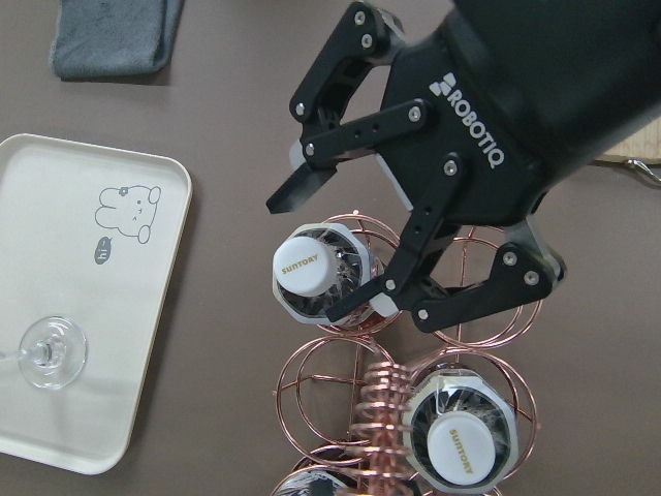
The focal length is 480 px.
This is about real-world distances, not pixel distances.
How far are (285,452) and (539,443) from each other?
224mm

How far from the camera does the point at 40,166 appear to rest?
501 millimetres

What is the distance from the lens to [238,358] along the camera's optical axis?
451 millimetres

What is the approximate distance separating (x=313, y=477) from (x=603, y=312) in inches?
11.71

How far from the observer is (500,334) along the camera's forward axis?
0.422m

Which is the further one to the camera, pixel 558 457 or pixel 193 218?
pixel 193 218

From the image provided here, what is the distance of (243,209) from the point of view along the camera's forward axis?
477 mm

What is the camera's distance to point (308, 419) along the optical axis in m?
0.436

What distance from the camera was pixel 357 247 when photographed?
0.260 m

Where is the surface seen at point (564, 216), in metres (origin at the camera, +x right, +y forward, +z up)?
(0.219, 0.450, 0.032)

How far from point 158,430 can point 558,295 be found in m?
0.389

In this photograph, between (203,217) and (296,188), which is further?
(203,217)

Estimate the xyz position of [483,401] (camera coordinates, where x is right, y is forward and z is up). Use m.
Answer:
(0.090, 0.284, -0.089)

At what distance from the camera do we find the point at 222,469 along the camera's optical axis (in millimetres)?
435

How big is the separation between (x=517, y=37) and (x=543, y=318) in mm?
338

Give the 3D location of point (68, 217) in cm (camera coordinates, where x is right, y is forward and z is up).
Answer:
(-26.7, 48.9, 3.4)

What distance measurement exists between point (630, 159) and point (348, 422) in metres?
0.354

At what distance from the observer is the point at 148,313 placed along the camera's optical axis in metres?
0.465

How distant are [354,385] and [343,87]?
0.298m

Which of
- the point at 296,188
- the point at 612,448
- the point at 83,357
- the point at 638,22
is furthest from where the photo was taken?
the point at 83,357

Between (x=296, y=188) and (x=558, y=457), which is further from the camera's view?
(x=558, y=457)

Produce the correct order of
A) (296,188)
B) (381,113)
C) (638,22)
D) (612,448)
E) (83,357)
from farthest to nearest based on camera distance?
(83,357)
(612,448)
(296,188)
(381,113)
(638,22)

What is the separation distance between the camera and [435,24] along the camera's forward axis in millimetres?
495
